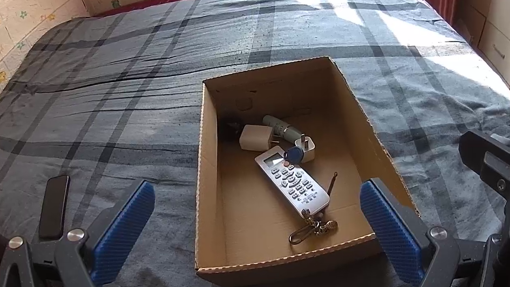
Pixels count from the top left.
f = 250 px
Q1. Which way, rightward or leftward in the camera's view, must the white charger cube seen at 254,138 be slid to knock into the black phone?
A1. leftward

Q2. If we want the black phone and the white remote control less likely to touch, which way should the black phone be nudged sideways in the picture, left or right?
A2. left

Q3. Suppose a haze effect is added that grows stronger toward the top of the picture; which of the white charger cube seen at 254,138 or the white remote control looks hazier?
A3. the white charger cube

